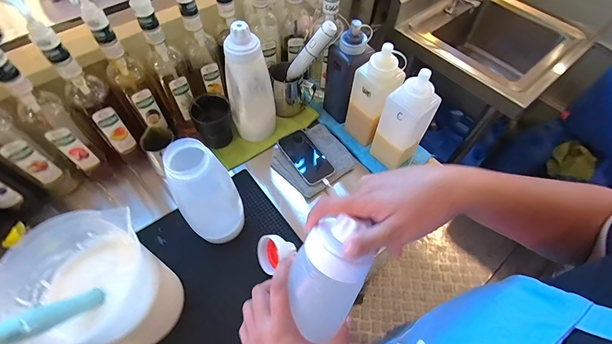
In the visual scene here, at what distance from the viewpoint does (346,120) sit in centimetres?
74.8

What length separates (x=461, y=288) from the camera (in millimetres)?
1347

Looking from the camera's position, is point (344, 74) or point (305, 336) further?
point (344, 74)

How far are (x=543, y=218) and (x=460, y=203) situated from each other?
11.5cm

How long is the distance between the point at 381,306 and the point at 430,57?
99.7cm

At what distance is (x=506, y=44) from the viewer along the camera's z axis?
1.199 metres

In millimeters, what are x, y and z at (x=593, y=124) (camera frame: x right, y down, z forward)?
(1131, -188, 1205)

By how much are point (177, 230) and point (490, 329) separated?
57.7cm

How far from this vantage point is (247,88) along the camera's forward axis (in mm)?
607

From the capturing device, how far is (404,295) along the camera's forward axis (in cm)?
133.4

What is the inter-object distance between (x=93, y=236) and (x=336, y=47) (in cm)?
55.2

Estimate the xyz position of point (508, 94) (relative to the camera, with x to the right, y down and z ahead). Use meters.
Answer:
(0.571, -0.220, 0.862)

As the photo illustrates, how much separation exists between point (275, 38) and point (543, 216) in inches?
24.04

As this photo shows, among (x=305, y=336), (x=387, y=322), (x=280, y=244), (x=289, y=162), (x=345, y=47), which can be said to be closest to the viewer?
(x=305, y=336)

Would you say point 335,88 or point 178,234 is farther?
point 335,88

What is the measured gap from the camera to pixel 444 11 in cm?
109.8

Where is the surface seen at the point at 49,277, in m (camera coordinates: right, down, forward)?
(-0.355, 0.145, 0.423)

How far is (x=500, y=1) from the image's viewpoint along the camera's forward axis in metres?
1.128

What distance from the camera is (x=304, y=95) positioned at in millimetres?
796

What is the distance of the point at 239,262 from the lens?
65.1 cm

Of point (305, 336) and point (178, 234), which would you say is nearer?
point (305, 336)

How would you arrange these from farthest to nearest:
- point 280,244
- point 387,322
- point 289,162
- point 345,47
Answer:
1. point 387,322
2. point 289,162
3. point 345,47
4. point 280,244

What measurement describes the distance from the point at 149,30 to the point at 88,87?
0.489 ft
